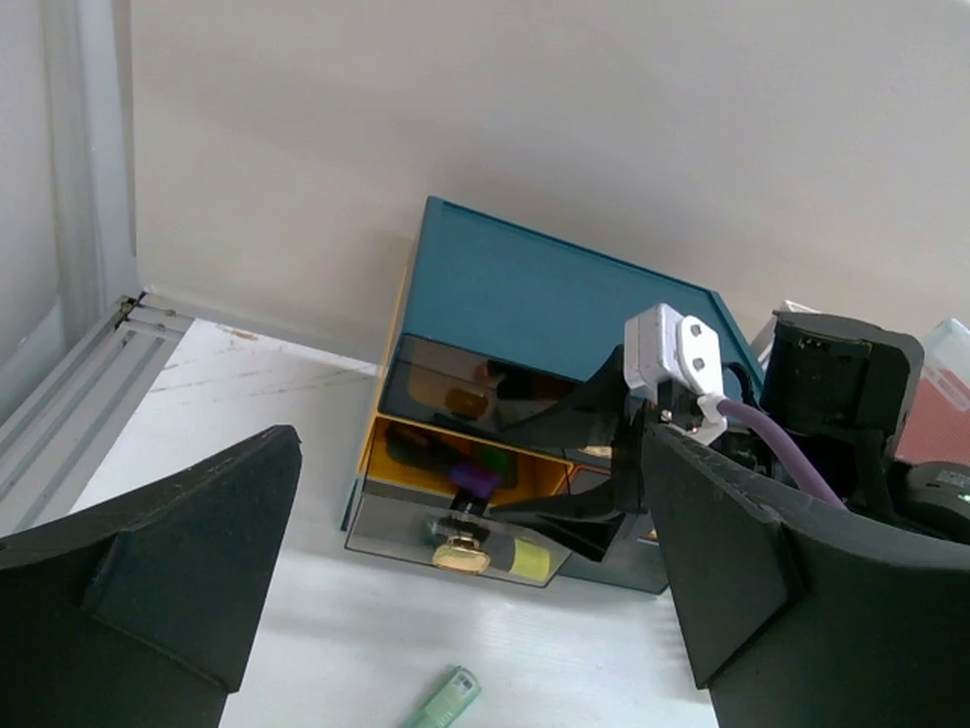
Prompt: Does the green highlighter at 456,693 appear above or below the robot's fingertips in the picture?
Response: below

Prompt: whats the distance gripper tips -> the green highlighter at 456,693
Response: approximately 37.3cm

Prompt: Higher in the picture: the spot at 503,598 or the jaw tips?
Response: the jaw tips

